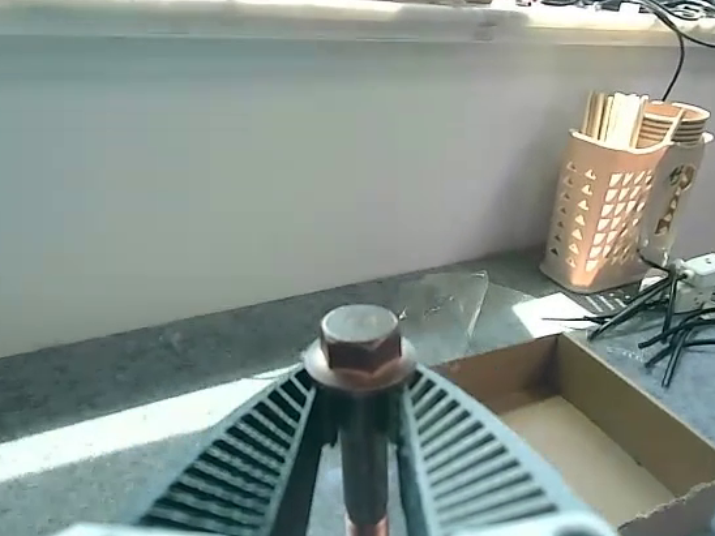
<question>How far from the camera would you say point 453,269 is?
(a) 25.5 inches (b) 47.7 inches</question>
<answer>(a)</answer>
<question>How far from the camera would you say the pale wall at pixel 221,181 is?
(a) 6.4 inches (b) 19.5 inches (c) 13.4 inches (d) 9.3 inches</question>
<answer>(b)</answer>
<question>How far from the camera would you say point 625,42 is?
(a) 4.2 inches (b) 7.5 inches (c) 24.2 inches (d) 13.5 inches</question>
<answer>(c)</answer>
